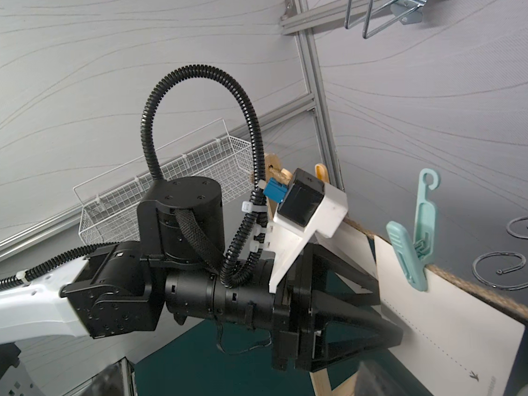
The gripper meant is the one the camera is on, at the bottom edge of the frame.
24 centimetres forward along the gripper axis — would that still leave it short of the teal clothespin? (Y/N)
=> N.
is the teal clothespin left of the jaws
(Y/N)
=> N.
